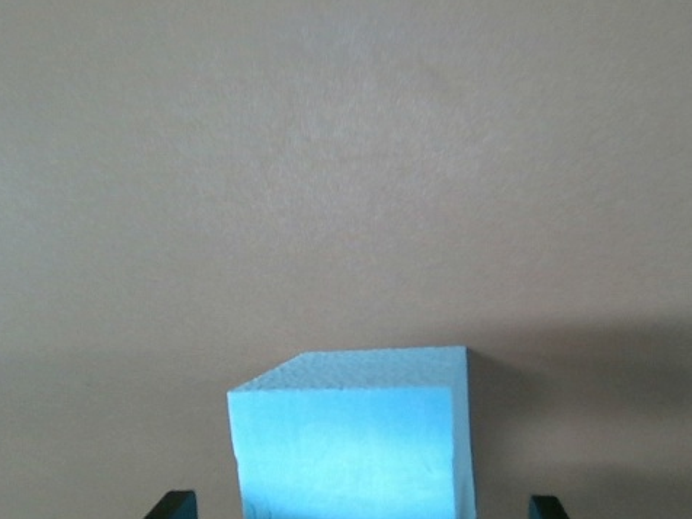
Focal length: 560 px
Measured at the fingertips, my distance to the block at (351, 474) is 36 millimeters.
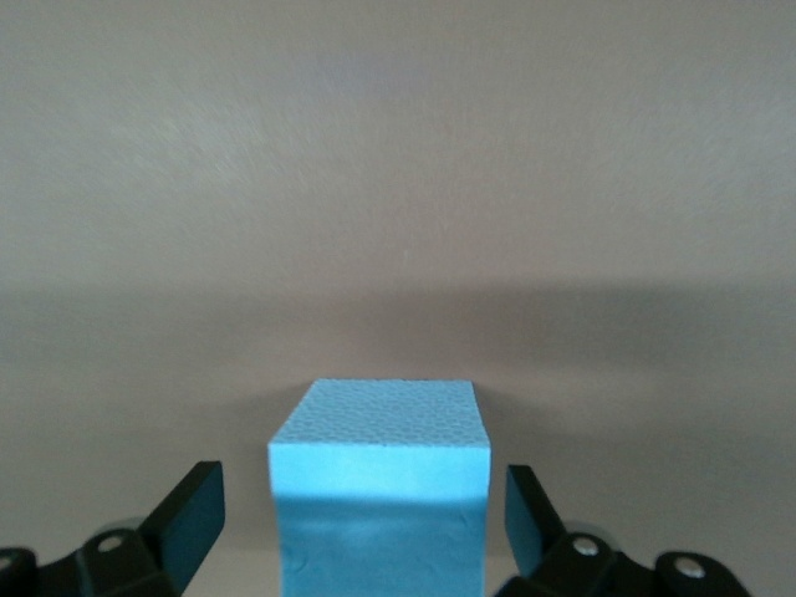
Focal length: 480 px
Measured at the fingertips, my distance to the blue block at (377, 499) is 34 millimeters.
